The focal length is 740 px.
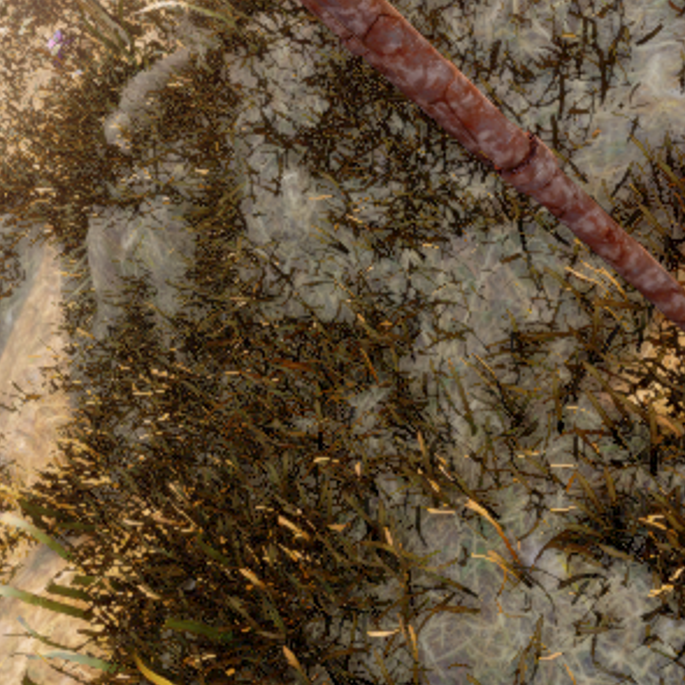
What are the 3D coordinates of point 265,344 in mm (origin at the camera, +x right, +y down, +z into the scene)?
(-666, -32, 6800)

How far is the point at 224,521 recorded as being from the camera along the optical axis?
20.7 feet

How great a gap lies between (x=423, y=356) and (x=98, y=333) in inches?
222

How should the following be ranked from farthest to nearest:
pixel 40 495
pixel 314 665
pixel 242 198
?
pixel 40 495, pixel 242 198, pixel 314 665

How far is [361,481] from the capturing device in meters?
5.45

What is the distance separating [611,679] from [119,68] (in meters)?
8.55

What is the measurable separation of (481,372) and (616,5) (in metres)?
2.73

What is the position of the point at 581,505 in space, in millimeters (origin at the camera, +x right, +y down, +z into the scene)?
(1139, 734, 3664)

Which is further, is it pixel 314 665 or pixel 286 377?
pixel 286 377

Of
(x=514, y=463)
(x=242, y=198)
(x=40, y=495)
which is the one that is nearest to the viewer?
(x=514, y=463)

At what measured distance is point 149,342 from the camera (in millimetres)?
8444

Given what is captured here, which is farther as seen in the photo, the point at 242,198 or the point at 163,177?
the point at 163,177

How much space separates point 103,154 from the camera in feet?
29.1

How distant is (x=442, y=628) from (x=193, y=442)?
3.39 m

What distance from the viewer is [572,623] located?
3580 mm

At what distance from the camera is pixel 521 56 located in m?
5.31

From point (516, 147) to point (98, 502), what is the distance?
7.18 meters

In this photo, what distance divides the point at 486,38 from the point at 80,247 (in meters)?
5.91

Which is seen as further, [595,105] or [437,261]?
[437,261]

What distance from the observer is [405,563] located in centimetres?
456

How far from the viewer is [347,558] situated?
5.27m

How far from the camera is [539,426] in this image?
177 inches

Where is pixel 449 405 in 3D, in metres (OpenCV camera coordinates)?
(0.75, 0.39, 5.27)
